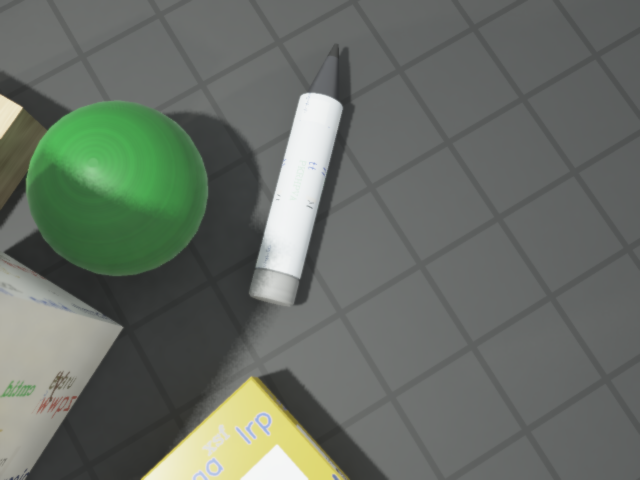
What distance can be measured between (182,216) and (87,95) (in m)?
0.097

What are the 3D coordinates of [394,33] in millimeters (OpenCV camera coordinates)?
(34, -93, 324)

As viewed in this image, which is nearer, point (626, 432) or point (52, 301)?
point (52, 301)

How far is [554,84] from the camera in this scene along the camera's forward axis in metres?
0.319

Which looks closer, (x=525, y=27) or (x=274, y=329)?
(x=274, y=329)

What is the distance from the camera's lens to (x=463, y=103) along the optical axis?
0.318 m

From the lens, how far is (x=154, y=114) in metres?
0.264

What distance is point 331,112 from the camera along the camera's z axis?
11.77 inches

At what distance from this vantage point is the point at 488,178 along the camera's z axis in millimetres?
311

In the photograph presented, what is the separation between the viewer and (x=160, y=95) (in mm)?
319

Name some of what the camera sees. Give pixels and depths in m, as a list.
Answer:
- ball [117, 188]: 0.243 m

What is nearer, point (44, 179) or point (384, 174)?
point (44, 179)

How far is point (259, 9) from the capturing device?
32.7 centimetres

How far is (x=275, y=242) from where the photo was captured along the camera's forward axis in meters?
0.287

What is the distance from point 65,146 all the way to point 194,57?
0.096 m

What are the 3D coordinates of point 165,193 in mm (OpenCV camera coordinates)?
(-54, -16, 251)

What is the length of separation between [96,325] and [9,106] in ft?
0.312

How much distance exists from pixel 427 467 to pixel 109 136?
0.579 ft
